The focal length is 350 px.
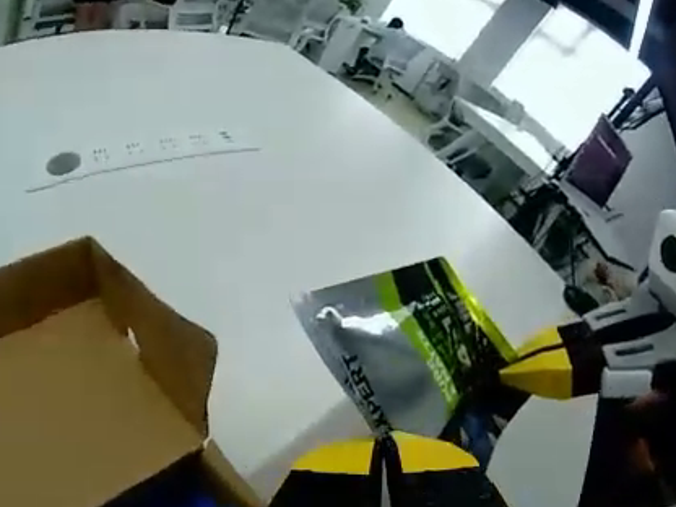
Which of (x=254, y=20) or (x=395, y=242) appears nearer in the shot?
(x=395, y=242)

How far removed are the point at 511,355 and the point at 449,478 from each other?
15.2cm

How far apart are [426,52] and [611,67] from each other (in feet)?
8.514

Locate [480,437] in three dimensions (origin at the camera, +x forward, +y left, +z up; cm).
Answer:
(16.2, -7.8, -10.4)

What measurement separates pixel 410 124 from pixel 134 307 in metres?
4.009

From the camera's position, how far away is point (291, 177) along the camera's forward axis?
40.9 centimetres

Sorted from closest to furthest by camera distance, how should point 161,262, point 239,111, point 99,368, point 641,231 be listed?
point 99,368 < point 161,262 < point 239,111 < point 641,231

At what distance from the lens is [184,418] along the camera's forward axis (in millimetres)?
108

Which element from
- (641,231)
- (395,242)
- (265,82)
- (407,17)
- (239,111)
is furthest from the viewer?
(407,17)

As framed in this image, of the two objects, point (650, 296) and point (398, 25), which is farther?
point (398, 25)

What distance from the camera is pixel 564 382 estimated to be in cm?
15.5

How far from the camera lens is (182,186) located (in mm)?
318

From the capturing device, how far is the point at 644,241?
2999 millimetres

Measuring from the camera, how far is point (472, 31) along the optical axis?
397.0cm

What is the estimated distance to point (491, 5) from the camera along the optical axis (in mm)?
3673

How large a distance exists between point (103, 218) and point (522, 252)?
25.16 inches

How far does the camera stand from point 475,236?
52.2 cm

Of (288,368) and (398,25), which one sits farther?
(398,25)

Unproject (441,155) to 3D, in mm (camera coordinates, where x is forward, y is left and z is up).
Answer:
(2115, -655, 653)

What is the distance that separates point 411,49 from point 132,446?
4976 millimetres

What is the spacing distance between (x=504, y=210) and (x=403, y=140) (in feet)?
6.903

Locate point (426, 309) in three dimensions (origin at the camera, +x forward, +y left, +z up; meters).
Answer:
(0.173, -0.046, -0.029)

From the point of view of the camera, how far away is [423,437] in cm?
9.3
